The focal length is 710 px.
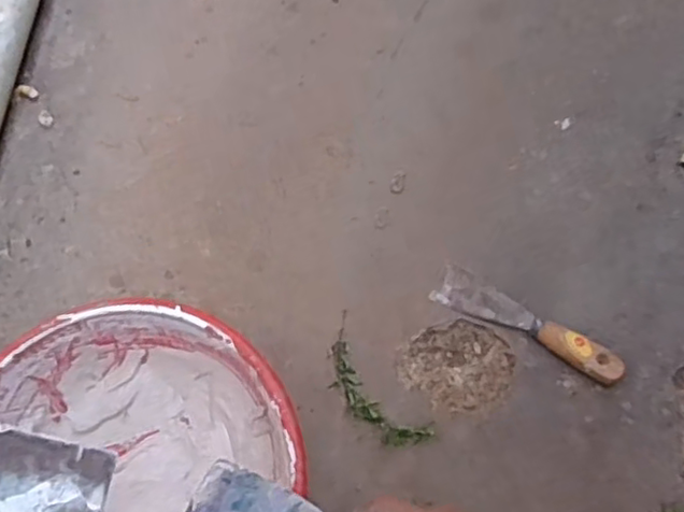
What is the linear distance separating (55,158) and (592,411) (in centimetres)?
53.5

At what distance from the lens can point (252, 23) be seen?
0.718 meters

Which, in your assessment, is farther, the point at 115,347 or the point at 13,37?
the point at 13,37

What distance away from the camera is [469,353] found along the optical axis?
0.609m

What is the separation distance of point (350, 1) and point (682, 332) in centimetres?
44.4

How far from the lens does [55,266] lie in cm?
64.2

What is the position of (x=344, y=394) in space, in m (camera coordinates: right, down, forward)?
(0.002, 0.117, 0.597)

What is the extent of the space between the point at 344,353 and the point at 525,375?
15.4cm

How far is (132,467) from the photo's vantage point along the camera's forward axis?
0.581 meters

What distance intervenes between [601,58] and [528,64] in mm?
69

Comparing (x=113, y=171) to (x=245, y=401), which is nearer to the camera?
(x=245, y=401)

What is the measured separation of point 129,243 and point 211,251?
0.248 feet

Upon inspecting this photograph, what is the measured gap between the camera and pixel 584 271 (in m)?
0.623

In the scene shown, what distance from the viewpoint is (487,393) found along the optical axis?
0.597m

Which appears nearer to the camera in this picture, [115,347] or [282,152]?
[115,347]

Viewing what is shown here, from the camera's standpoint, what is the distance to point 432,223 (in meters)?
0.645

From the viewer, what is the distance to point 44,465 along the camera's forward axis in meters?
0.395

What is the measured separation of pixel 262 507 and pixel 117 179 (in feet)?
1.166

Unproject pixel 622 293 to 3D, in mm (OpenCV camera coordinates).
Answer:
(244, 32, 616)

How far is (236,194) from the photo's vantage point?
25.89 inches

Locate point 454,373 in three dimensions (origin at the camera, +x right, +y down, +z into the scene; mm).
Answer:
(96, 101, 604)
